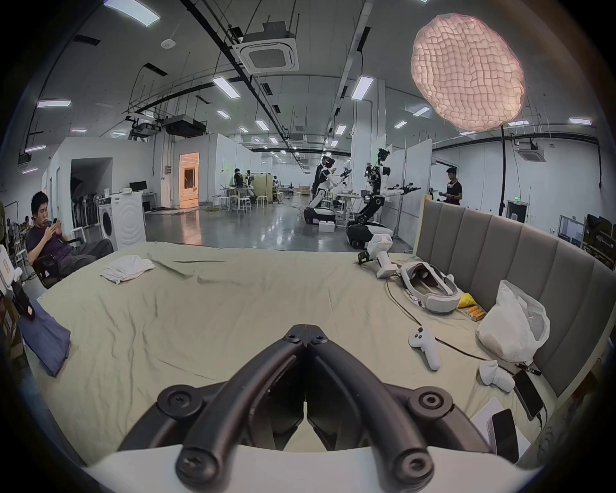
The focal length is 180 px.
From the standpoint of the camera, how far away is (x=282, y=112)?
592.4 cm

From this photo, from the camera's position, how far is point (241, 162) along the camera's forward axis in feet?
20.64

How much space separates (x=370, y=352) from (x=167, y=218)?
5784mm

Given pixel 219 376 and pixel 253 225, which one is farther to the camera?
pixel 253 225

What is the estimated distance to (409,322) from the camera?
46.0 centimetres

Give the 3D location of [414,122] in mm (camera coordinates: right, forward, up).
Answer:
(4179, 5269, 4914)

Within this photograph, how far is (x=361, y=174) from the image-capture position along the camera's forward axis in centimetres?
537.7

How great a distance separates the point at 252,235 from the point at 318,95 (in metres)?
5.75

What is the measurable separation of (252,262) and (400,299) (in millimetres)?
645

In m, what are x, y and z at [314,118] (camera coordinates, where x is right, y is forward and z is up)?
(0.264, 6.156, 5.170)

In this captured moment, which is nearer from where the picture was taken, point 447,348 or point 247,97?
point 447,348

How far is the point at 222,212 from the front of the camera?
5.07 metres

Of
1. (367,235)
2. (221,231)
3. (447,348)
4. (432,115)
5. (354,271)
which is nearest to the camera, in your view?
(447,348)

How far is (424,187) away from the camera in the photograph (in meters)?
2.23

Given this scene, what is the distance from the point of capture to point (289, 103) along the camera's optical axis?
553.0cm

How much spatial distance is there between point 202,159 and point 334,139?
5.19m

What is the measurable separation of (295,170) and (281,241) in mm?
4676

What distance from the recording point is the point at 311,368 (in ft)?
0.26

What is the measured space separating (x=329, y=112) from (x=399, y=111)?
275.3 centimetres

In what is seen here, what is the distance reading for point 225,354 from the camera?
1.082ft

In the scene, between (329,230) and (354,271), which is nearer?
(354,271)

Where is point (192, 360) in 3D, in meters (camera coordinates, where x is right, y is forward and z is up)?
(-0.248, 0.289, -0.245)

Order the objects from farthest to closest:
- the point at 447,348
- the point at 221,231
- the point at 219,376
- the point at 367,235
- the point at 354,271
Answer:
1. the point at 221,231
2. the point at 367,235
3. the point at 354,271
4. the point at 447,348
5. the point at 219,376
